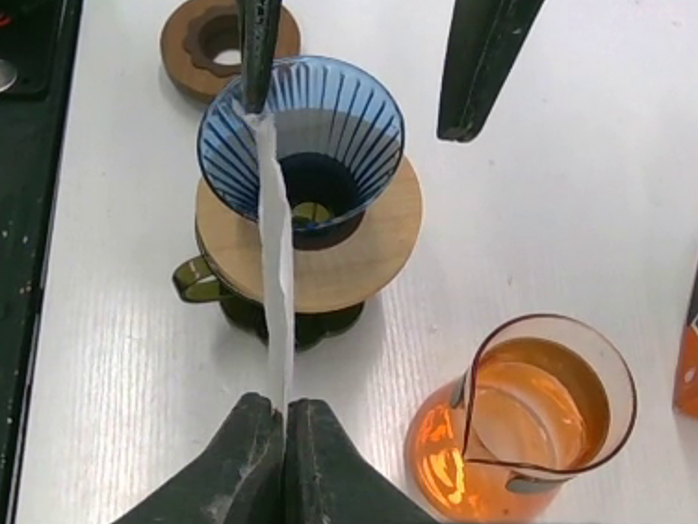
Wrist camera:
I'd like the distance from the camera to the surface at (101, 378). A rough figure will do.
about 43 centimetres
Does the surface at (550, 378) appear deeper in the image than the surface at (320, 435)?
yes
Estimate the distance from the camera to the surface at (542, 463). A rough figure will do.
about 42 centimetres
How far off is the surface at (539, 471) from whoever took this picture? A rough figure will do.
about 30 centimetres
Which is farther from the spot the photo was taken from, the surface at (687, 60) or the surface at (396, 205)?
the surface at (687, 60)
